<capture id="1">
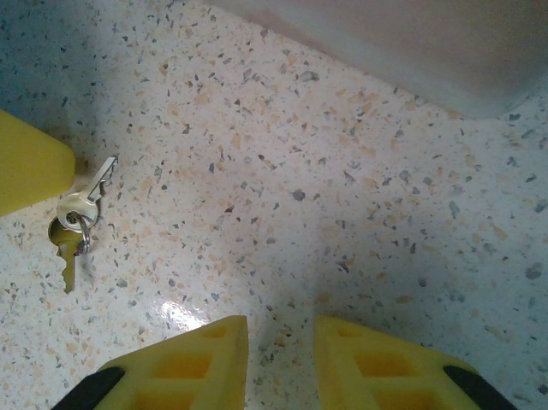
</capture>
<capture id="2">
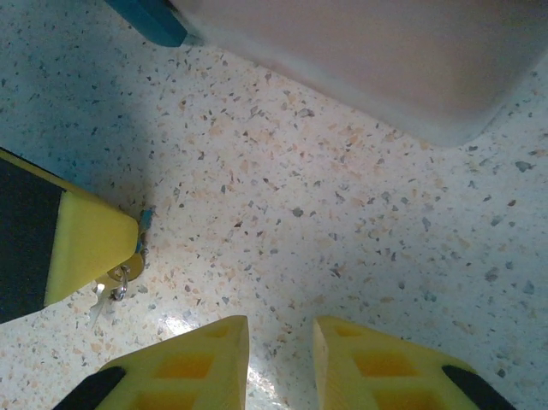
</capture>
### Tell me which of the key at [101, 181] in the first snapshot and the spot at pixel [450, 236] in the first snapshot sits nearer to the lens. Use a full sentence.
Between the key at [101, 181] in the first snapshot and the spot at pixel [450, 236] in the first snapshot, the one closer to the camera is the spot at pixel [450, 236] in the first snapshot.

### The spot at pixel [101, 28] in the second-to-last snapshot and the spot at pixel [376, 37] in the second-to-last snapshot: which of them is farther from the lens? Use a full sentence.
Comparing the spot at pixel [101, 28] in the second-to-last snapshot with the spot at pixel [376, 37] in the second-to-last snapshot, the object at greater depth is the spot at pixel [101, 28] in the second-to-last snapshot.

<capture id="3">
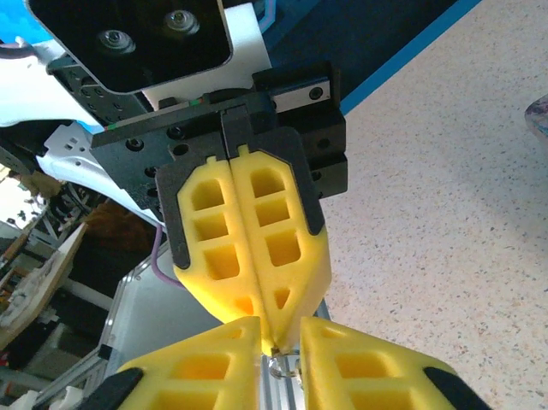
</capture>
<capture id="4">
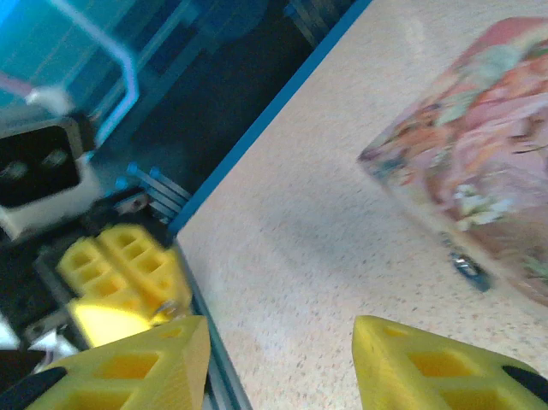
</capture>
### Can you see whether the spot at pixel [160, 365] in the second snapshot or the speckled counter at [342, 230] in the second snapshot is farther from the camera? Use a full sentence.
Checking the spot at pixel [160, 365] in the second snapshot against the speckled counter at [342, 230] in the second snapshot, the farther from the camera turns out to be the speckled counter at [342, 230] in the second snapshot.

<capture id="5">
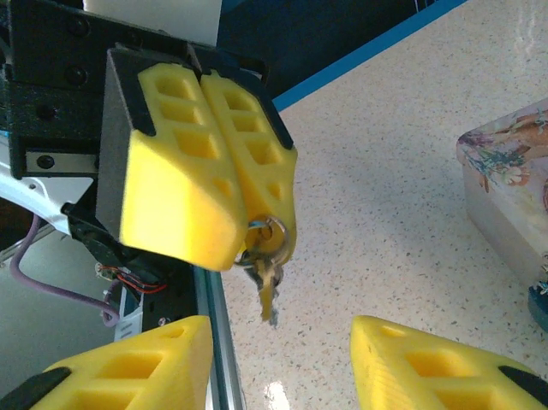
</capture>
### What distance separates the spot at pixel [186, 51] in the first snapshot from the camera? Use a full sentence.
Looking through the camera, the spot at pixel [186, 51] in the first snapshot is about 11.7 cm away.

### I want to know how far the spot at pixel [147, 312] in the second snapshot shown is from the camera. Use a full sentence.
Along the camera's viewing axis, the spot at pixel [147, 312] in the second snapshot shown is 13.3 cm out.

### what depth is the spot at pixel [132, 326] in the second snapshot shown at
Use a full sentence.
The distance between the lens and the spot at pixel [132, 326] in the second snapshot shown is 13.4 cm.

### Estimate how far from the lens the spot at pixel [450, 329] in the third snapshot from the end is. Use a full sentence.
As far as I can tell, the spot at pixel [450, 329] in the third snapshot from the end is 29.2 cm from the camera.

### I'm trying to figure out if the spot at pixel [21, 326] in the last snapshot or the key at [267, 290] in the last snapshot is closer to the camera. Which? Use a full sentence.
Of the key at [267, 290] in the last snapshot and the spot at pixel [21, 326] in the last snapshot, the one nearer the lens is the key at [267, 290] in the last snapshot.

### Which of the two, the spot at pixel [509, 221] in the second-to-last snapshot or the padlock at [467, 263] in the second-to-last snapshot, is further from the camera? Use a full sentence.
Of the spot at pixel [509, 221] in the second-to-last snapshot and the padlock at [467, 263] in the second-to-last snapshot, the one farther from the camera is the padlock at [467, 263] in the second-to-last snapshot.

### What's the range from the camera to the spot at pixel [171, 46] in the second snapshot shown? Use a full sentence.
The range from the camera to the spot at pixel [171, 46] in the second snapshot shown is 13.2 cm.

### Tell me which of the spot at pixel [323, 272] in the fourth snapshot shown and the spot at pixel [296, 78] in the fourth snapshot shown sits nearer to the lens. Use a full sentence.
For the spot at pixel [323, 272] in the fourth snapshot shown versus the spot at pixel [296, 78] in the fourth snapshot shown, closer to the camera is the spot at pixel [323, 272] in the fourth snapshot shown.

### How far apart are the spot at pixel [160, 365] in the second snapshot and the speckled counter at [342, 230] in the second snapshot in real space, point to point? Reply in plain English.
Straight-line distance, the spot at pixel [160, 365] in the second snapshot to the speckled counter at [342, 230] in the second snapshot: 7.0 cm.

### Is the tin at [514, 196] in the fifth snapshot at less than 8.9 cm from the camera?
no

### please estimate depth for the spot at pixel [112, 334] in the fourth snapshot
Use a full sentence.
In camera coordinates, the spot at pixel [112, 334] in the fourth snapshot has a depth of 15.1 cm.

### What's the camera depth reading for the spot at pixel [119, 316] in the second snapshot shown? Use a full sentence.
The distance between the lens and the spot at pixel [119, 316] in the second snapshot shown is 13.6 cm.

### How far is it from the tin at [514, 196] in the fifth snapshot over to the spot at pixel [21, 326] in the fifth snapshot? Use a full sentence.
The real-world distance between the tin at [514, 196] in the fifth snapshot and the spot at pixel [21, 326] in the fifth snapshot is approximately 67.0 cm.

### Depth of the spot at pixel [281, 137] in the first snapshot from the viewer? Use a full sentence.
The photo places the spot at pixel [281, 137] in the first snapshot at a depth of 10.4 cm.

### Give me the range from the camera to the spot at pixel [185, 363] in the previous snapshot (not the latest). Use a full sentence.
The camera's distance to the spot at pixel [185, 363] in the previous snapshot (not the latest) comes out to 6.8 cm.

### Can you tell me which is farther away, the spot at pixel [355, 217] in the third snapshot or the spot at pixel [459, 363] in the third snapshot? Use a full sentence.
Of the spot at pixel [355, 217] in the third snapshot and the spot at pixel [459, 363] in the third snapshot, the more distant from the viewpoint is the spot at pixel [355, 217] in the third snapshot.

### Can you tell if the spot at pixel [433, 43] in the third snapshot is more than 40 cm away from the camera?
yes

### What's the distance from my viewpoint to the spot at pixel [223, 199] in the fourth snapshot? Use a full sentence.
The range from the camera to the spot at pixel [223, 199] in the fourth snapshot is 62.4 cm.

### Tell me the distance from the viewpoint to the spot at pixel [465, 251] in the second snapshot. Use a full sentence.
The depth of the spot at pixel [465, 251] in the second snapshot is 10.2 cm.

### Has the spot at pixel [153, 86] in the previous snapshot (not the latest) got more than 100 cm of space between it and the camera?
no

